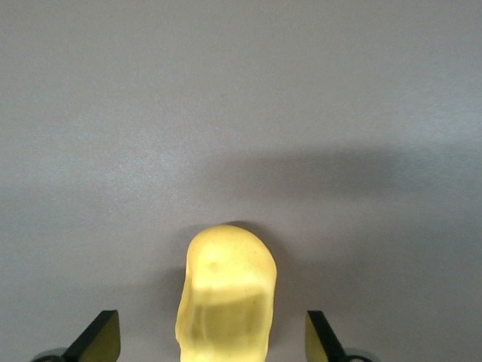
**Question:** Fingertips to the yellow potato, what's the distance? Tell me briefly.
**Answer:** 0.9 centimetres away.

